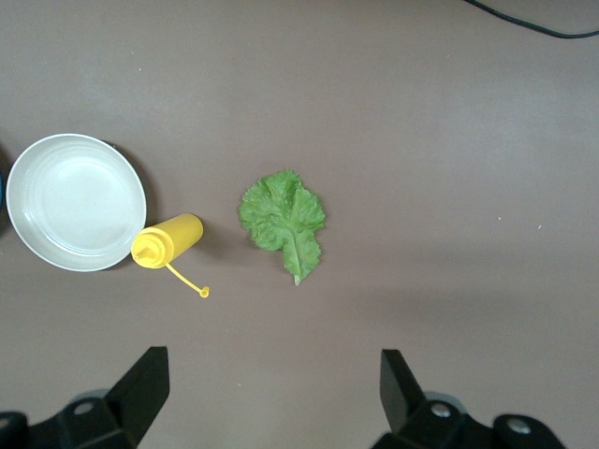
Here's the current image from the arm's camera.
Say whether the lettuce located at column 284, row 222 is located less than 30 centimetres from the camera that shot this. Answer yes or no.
no
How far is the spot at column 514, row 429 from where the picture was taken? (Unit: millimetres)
94
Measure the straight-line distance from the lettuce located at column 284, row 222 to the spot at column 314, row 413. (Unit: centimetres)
33.3
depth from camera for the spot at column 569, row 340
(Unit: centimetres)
58.3
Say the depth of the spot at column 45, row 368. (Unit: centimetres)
58.7
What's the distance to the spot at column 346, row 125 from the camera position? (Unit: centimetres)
52.2
